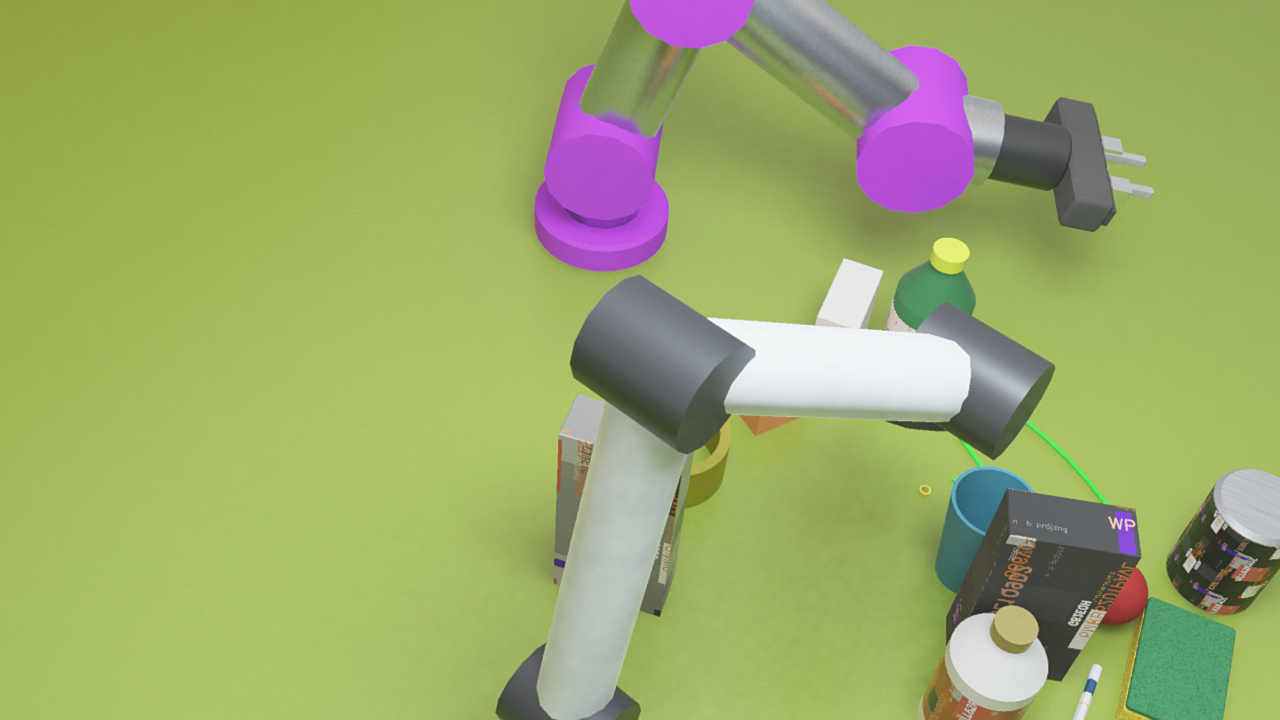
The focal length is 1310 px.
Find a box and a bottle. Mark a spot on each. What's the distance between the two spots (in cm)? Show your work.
Box: pixel (1051, 568), depth ≈ 91.5 cm
Bottle: pixel (987, 669), depth ≈ 89.9 cm
Offset across the image ≈ 8.3 cm
Depth offset = 91.5 - 89.9 = 1.6 cm
Distance = √(offset across the image² + depth offset²) = √(8.3² + 1.6²) = 8.5 cm
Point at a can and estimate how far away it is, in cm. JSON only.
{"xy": [1229, 544], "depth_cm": 101.3}
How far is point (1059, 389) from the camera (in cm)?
122.9
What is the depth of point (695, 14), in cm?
107.1
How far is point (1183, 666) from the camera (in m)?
1.007
